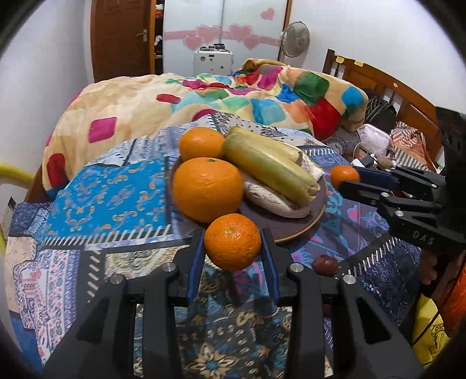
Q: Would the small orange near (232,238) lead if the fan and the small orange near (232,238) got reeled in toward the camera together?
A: Yes.
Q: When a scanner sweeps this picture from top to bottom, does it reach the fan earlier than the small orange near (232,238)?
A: Yes.
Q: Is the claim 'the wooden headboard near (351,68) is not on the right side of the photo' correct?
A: No.
